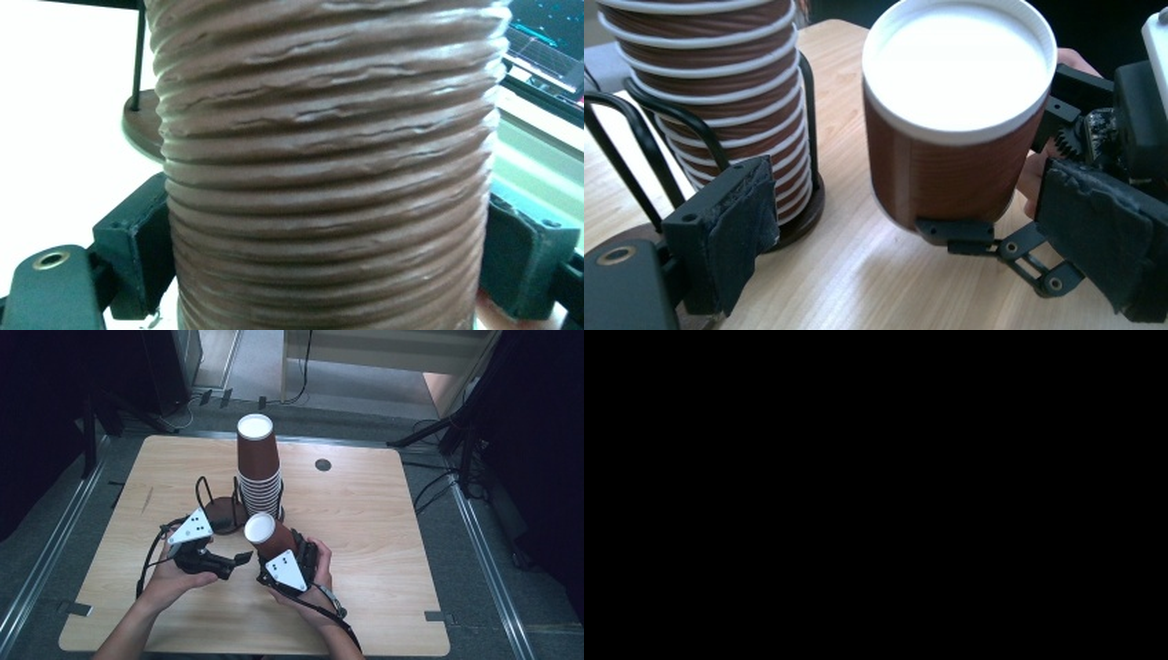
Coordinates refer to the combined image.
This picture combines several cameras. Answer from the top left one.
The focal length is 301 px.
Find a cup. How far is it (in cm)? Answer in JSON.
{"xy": [331, 158], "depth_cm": 4.7}
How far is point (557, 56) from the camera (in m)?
1.429
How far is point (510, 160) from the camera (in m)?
1.332
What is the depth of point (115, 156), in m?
0.208
